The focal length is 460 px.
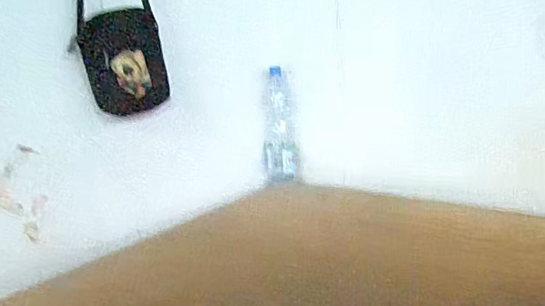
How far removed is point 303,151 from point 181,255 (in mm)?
463

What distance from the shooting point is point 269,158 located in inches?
51.94

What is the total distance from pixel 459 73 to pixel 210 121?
0.655 m

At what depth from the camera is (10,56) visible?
0.833m

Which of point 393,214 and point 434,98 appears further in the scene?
point 434,98

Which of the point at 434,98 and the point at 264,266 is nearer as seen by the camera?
the point at 264,266

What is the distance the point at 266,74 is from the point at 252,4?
0.604ft

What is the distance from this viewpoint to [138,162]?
1.161m

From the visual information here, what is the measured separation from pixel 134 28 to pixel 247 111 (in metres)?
0.395

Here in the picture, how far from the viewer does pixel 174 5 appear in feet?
3.585

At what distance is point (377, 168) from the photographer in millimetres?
1310

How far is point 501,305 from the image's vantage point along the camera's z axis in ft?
3.059

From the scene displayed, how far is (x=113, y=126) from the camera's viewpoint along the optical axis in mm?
1089

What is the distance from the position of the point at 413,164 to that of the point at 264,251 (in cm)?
49.2

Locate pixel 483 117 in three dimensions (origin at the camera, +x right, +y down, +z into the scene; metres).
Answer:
(0.531, -0.089, 1.151)

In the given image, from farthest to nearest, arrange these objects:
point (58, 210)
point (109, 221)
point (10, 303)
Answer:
point (109, 221), point (58, 210), point (10, 303)

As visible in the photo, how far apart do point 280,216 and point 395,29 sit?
1.872 feet

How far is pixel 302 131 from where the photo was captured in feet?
4.349

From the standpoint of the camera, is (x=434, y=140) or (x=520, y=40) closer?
(x=520, y=40)

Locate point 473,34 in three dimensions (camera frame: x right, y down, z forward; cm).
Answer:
(49.2, -28.9, 112.4)

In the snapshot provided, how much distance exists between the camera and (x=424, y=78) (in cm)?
122.1

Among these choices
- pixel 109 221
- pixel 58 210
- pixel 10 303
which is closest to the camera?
pixel 10 303

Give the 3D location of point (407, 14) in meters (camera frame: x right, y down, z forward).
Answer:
(0.343, -0.353, 1.180)
